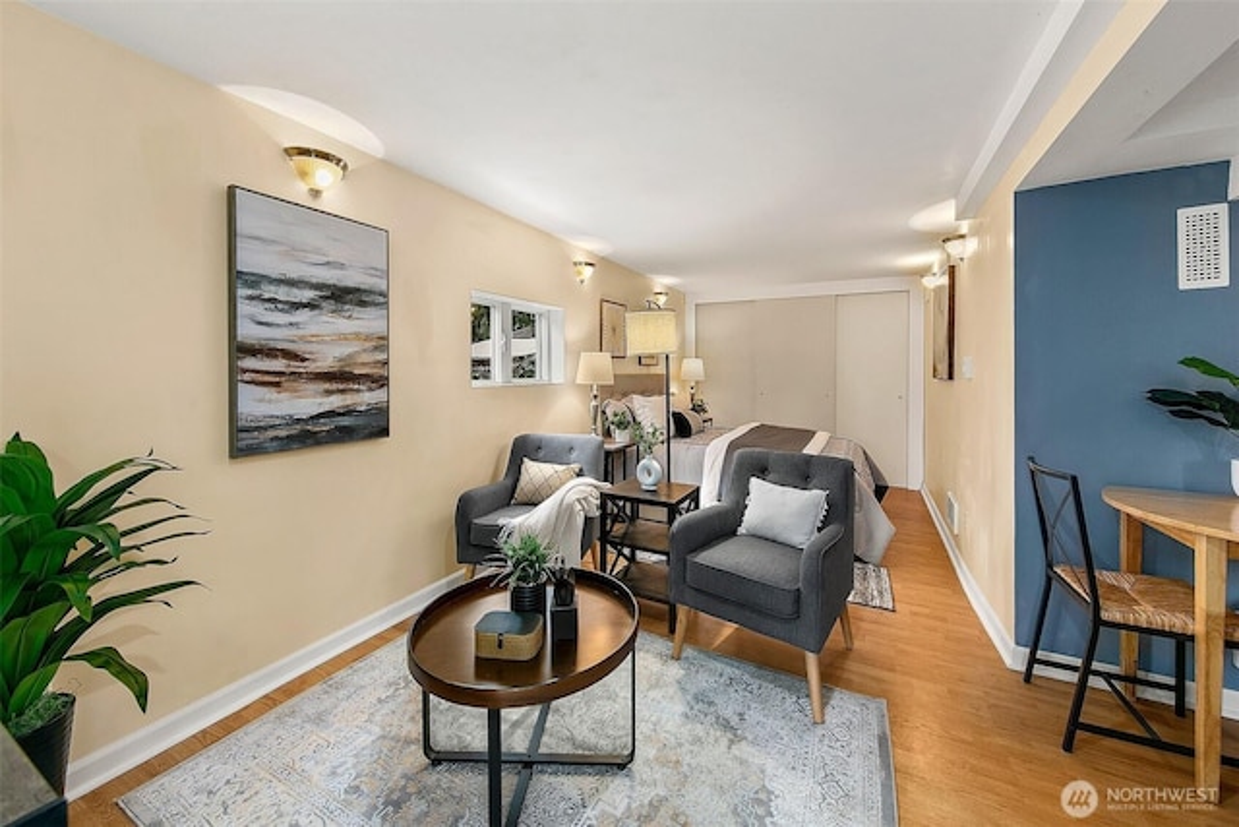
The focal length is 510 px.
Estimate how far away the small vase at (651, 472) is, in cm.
293.0
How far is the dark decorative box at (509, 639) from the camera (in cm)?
145.7
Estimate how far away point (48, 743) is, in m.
1.326
